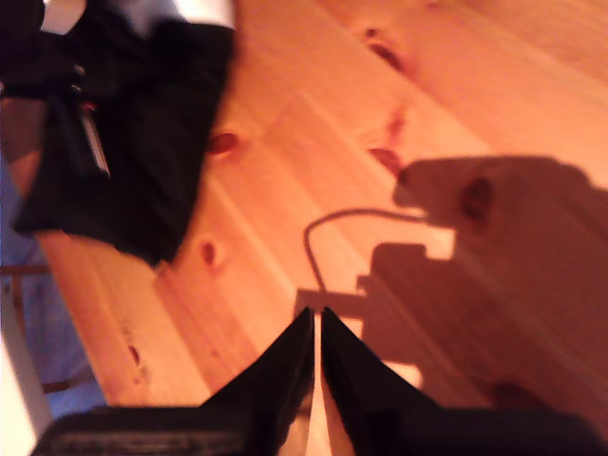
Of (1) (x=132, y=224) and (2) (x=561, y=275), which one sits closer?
(2) (x=561, y=275)

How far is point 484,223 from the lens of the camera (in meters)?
0.24

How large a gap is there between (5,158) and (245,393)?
532 mm

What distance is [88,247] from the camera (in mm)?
385

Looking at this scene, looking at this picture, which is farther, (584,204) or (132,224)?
(132,224)

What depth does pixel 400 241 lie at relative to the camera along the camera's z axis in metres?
0.26

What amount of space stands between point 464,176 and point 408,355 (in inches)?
4.24

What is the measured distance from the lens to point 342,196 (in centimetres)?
28.3

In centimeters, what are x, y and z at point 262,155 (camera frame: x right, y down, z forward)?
(-3.5, -5.4, 31.8)

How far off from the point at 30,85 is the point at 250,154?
0.468 ft

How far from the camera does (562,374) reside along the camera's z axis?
21.1cm

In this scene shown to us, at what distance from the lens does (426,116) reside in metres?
0.27

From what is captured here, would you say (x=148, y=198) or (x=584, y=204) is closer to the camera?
(x=584, y=204)

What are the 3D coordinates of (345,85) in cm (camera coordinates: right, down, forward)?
(2.4, -9.8, 29.6)

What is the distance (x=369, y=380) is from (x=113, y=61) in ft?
1.00

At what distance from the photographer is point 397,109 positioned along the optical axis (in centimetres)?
27.6

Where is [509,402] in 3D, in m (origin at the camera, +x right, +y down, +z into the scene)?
(0.101, 0.088, 0.219)

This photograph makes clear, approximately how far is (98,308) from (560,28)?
1.262 feet

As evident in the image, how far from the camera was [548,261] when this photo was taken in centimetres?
22.3

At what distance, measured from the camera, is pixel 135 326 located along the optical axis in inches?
13.48

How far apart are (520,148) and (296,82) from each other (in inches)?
6.29
